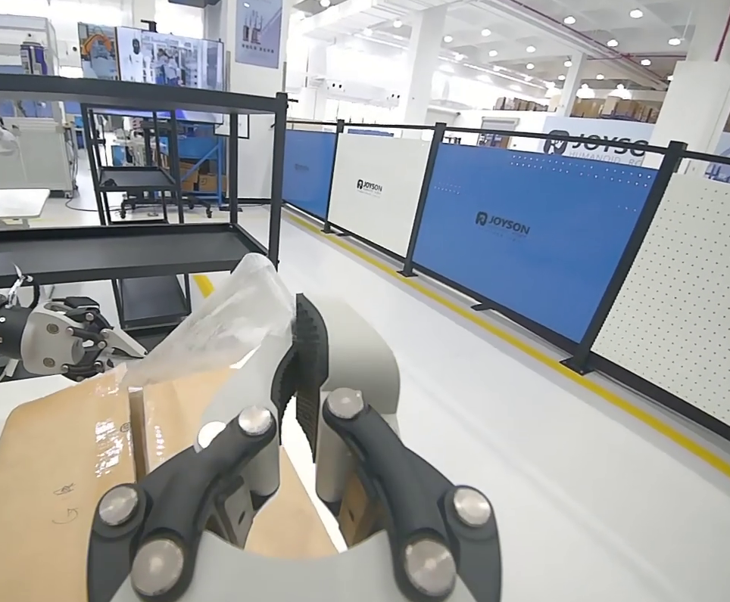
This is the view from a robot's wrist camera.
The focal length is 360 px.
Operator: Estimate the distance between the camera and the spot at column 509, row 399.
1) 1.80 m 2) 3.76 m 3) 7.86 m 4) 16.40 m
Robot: 1)
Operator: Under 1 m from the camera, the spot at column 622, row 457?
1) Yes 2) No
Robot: 2)
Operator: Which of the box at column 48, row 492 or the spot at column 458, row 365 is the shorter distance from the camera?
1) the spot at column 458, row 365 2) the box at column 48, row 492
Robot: 2)
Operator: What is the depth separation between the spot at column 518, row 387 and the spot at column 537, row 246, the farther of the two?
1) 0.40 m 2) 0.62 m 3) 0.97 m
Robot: 1)
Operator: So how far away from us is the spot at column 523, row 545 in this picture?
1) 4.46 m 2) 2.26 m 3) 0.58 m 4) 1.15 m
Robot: 4)
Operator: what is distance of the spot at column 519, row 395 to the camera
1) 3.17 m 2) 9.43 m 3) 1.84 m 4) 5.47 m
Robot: 3)
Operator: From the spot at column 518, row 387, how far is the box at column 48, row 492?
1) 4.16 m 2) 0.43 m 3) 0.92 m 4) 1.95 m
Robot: 4)
